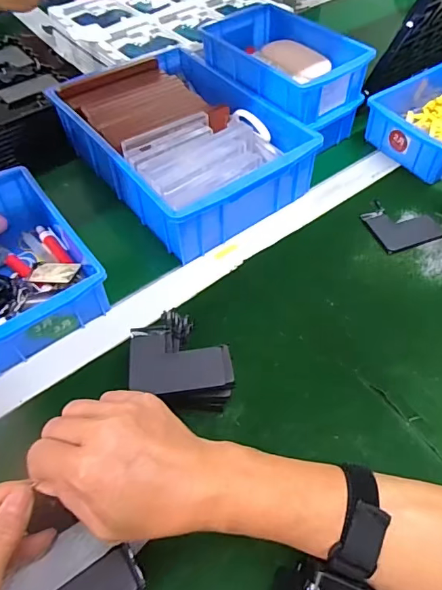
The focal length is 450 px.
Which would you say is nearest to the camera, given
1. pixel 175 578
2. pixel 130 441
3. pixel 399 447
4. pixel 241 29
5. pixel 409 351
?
pixel 130 441

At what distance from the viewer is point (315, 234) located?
498 mm

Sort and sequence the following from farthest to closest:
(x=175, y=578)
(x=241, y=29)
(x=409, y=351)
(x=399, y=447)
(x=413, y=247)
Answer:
(x=241, y=29) → (x=413, y=247) → (x=409, y=351) → (x=399, y=447) → (x=175, y=578)

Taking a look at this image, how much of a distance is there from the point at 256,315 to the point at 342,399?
117 millimetres

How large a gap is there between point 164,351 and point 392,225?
30.8 centimetres

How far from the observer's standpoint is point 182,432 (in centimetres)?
29.2

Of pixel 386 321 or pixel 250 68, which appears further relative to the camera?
pixel 250 68

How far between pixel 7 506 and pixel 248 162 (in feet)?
1.225

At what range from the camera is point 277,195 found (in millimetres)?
506

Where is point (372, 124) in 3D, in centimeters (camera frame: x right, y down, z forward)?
(20.2, -22.7, 56.8)

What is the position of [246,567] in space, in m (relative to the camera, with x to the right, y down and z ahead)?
(0.019, 0.191, 0.323)

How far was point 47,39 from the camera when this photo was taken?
0.772m

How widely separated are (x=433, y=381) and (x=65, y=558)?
1.070 feet

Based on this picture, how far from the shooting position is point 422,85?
60.8 cm

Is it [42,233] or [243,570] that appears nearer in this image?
[243,570]

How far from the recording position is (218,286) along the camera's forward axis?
1.547ft

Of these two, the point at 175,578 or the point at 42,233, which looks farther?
the point at 42,233

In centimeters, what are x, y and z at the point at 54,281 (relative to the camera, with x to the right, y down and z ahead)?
(-16.3, -1.4, 45.2)

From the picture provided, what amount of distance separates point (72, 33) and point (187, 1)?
0.682 feet

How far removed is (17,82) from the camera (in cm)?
59.6

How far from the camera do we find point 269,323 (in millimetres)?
444

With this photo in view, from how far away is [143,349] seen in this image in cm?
37.9

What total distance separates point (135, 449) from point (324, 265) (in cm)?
28.8
